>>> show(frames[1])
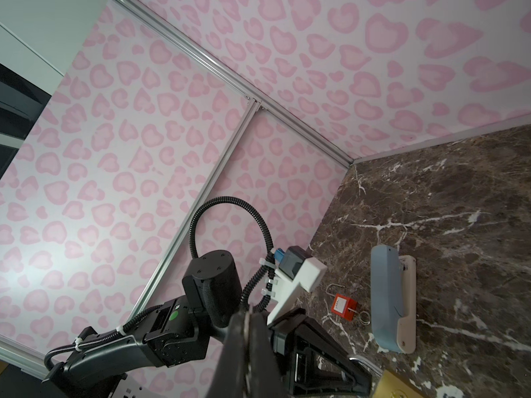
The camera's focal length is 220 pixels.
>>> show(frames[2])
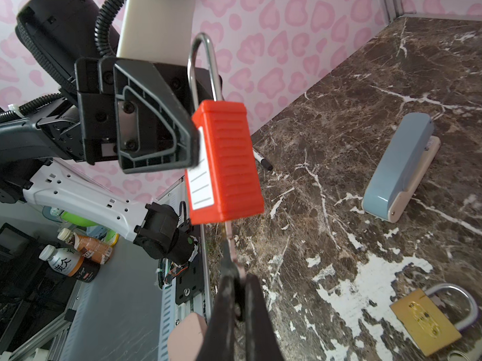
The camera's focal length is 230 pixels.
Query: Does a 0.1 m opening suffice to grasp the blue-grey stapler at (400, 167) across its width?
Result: yes
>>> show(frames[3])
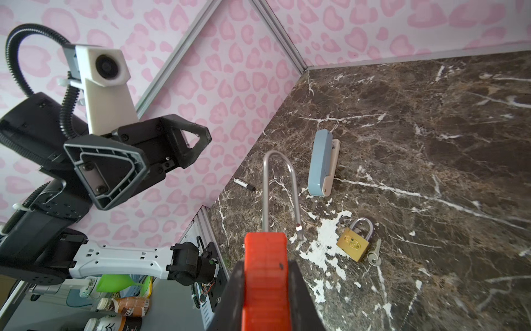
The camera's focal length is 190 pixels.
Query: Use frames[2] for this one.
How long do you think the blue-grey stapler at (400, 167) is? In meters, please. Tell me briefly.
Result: 0.149 m.
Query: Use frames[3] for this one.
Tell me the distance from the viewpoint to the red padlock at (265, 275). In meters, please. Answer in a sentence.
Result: It's about 0.081 m away.
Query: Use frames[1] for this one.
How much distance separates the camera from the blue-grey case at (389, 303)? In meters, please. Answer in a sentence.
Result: I'd say 0.341 m.
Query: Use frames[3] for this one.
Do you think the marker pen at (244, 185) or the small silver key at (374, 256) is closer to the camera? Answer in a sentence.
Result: The small silver key is the nearer one.
